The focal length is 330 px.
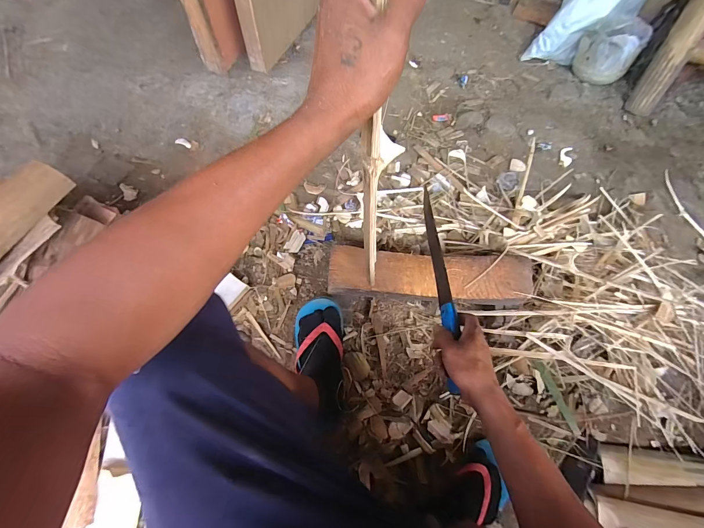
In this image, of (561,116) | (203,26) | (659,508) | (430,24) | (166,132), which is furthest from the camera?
(430,24)

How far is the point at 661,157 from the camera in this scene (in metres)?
1.04

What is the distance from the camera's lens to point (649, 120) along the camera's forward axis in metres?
1.11

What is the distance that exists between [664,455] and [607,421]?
0.12 meters

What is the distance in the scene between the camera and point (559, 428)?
2.319 ft

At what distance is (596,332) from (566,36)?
100.5 centimetres

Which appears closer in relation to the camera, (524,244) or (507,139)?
(524,244)

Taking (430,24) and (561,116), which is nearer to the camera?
(561,116)

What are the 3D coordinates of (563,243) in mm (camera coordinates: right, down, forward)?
(511, -49, 790)

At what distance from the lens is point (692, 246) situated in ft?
3.14

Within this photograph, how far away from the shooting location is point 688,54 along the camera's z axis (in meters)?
0.97

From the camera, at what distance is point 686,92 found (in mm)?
1169

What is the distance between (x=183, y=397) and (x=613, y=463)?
0.85m

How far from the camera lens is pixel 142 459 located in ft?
0.91

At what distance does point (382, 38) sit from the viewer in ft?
0.68

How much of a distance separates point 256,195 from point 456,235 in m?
0.73

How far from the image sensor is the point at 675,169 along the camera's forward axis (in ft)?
3.36

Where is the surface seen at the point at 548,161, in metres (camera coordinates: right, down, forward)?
(0.610, -0.316, 1.013)

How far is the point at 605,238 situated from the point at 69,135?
1.48m

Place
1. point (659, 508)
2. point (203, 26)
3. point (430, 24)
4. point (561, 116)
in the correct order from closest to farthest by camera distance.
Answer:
point (659, 508)
point (203, 26)
point (561, 116)
point (430, 24)

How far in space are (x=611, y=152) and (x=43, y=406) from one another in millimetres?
1371

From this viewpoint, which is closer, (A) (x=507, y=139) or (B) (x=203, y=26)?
(B) (x=203, y=26)

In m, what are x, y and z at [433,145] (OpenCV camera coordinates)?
(0.259, -0.377, 1.037)
